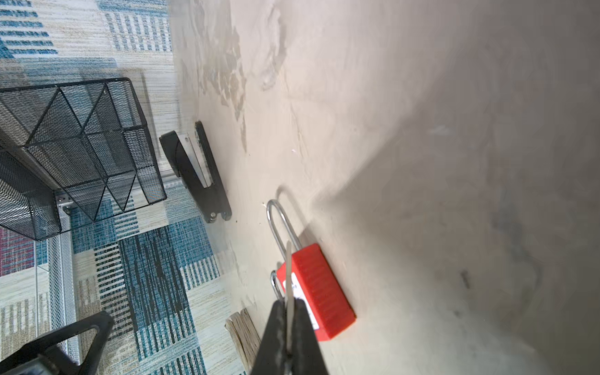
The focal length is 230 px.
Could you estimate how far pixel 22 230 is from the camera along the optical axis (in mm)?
475

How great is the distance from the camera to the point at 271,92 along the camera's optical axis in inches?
5.82

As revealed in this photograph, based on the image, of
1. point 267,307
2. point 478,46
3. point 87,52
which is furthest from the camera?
point 87,52

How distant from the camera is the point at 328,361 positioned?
0.174 meters

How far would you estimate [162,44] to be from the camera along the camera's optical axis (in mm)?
456

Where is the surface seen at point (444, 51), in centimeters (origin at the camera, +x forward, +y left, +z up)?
(6.4, -3.9, 3.4)

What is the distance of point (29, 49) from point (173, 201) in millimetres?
498

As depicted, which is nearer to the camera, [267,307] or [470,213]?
[470,213]

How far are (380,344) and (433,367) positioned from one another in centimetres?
2.8

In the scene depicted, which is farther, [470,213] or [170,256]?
[170,256]

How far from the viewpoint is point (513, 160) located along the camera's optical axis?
5.8 centimetres

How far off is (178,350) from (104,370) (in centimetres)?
16.8

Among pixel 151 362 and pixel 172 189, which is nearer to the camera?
pixel 151 362

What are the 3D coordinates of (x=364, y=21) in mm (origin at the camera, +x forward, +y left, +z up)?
(81, -22, 54)

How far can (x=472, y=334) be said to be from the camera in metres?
0.077

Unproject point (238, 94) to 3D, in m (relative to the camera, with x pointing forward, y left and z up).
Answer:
(0.196, 0.054, 0.075)

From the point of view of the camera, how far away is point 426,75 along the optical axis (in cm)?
6.9

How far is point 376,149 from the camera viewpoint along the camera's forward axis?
0.090 m

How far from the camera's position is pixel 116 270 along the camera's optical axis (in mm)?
650

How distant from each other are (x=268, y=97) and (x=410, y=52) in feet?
0.325

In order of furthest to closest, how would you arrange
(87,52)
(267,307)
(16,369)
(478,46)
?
(87,52) > (267,307) > (16,369) > (478,46)

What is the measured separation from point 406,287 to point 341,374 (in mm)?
107

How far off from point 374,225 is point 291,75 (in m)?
0.084
